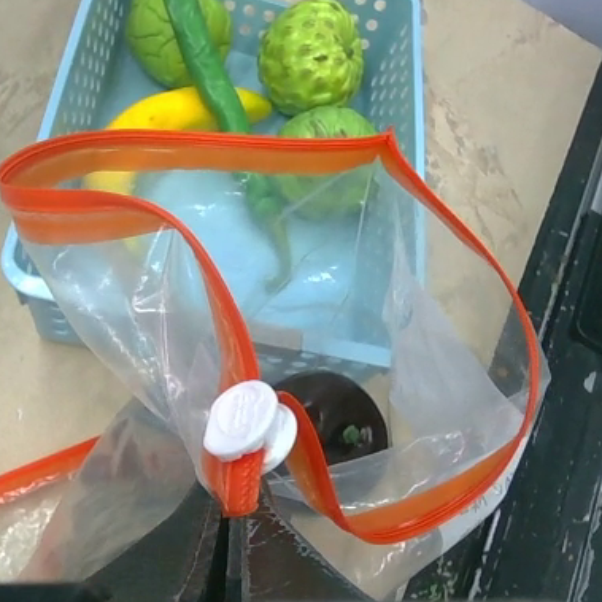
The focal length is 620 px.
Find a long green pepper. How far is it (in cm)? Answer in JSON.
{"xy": [204, 64], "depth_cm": 37.9}
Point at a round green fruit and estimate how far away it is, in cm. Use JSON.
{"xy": [310, 53], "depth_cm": 39.7}
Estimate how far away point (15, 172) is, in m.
0.149
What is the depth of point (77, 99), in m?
0.351
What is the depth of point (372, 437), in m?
0.270
